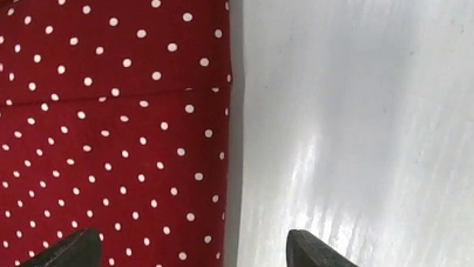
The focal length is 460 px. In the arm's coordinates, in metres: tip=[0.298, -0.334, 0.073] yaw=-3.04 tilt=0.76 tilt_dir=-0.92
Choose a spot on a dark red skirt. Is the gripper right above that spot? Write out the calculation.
Dark red skirt: pixel (66, 157)
Going straight down, the gripper lands at: (254, 194)
Gap right in the picture ~ -0.086 m
Gap up in the picture ~ 0.014 m
Picture right, in the arm's axes = (cos(yaw), sin(yaw)) = (cos(-3.04), sin(-3.04)) = (-0.995, -0.101)
Picture up, in the arm's axes = (-sin(yaw), cos(yaw)) = (0.101, -0.995)
Move = gap right * picture right + gap up * picture up = -0.086 * (-0.995, -0.101) + 0.014 * (0.101, -0.995) = (0.087, -0.005) m
Goal = tip + move = (0.298, -0.334) + (0.087, -0.005) = (0.385, -0.339) m
Distance to move = sqrt(0.087**2 + (-0.005)**2) = 0.087 m
Lined up (within 0.02 m)? 0.087 >= 0.02, so no
